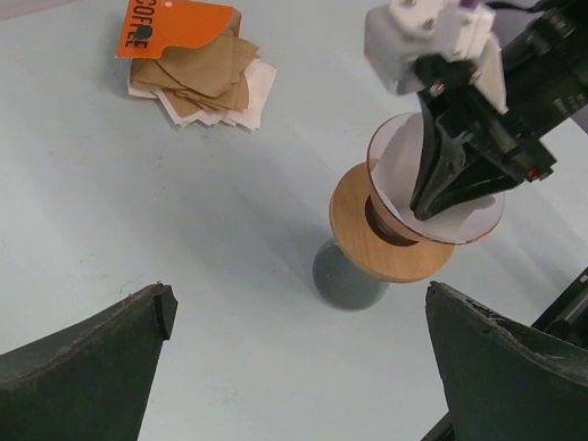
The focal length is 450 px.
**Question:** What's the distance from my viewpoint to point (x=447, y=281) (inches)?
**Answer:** 21.5 in.

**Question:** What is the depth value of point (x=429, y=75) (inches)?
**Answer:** 8.1 in.

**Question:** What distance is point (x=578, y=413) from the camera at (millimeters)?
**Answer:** 66 mm.

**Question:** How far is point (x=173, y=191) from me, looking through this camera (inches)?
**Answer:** 20.5 in.

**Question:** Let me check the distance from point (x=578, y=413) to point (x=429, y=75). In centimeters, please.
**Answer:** 17.0 cm.

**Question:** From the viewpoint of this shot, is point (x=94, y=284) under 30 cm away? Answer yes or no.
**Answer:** No.

